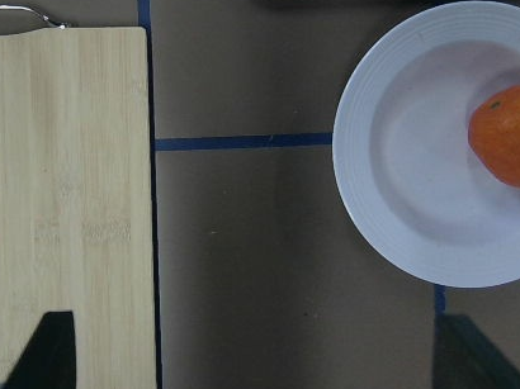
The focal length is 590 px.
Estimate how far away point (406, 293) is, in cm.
49.6
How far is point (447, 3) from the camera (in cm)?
48.7
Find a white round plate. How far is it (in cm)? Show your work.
Position in the image: (421, 197)
Edges: (464, 3), (464, 286)
Size in pixels = 286 - 3 = 283 px
Real size ≈ 22.6 cm
Distance = focal length × real size / size in pixels = 590 × 22.6 / 283 = 47.1 cm
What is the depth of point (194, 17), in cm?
48.3
